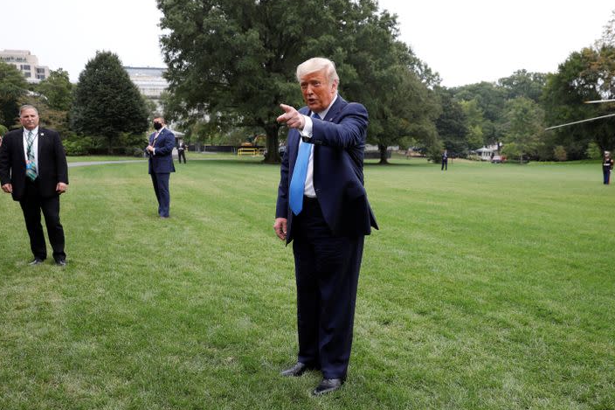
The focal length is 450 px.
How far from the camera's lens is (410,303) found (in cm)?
490

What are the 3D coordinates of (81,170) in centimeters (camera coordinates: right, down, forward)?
(-1211, -182, 2435)

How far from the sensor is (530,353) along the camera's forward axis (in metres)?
3.74

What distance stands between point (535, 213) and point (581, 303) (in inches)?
284

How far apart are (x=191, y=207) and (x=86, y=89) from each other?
43.0 metres

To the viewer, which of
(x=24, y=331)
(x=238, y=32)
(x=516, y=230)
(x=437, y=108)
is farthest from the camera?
(x=437, y=108)

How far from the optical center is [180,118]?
43408mm

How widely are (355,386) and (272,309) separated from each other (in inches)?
66.6

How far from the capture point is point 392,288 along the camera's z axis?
5.45 meters

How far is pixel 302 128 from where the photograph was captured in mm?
2542

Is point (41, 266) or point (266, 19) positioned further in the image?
point (266, 19)

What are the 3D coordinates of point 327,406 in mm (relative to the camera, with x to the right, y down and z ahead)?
(131, 1335, 2967)

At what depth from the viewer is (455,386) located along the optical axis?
10.5 feet

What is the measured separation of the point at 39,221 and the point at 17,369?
11.3ft

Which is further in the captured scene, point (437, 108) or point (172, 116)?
point (437, 108)

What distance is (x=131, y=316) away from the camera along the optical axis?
14.7 ft

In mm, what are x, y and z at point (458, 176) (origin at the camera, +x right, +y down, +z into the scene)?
(10083, -1925, 29953)

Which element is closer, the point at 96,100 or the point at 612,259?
the point at 612,259

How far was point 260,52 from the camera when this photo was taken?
3513cm

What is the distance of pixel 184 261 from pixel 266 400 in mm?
3863

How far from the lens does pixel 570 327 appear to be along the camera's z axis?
14.0 ft

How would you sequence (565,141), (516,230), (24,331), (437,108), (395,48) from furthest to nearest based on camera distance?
(565,141) > (437,108) > (395,48) > (516,230) > (24,331)

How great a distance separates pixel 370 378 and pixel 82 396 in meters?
2.02
